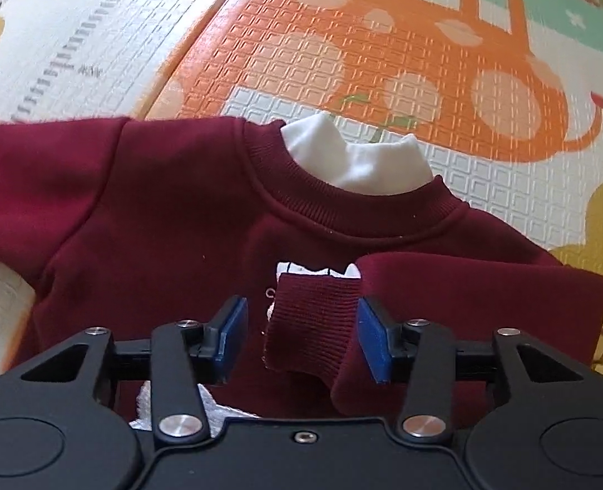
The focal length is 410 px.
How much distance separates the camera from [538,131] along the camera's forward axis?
31.5cm

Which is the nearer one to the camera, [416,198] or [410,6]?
[416,198]

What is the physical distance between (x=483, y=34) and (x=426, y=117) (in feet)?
0.52

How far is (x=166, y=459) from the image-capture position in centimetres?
5.2

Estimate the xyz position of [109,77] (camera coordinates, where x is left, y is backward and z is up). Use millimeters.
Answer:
(172, -320, 146)

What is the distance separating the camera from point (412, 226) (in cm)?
24.3

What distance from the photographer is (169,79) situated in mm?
319

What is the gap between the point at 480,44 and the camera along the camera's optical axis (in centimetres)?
35.5

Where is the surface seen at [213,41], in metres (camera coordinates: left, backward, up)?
(0.080, -0.336, 0.181)

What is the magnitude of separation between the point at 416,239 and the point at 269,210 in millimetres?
89

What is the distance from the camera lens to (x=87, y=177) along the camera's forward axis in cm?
25.6

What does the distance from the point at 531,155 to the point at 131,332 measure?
0.33 meters

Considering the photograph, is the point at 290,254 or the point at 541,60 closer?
the point at 290,254

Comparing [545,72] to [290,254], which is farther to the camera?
[545,72]

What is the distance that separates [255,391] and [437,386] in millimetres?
175

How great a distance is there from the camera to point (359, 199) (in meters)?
0.24

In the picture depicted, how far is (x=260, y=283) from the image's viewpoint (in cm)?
24.1
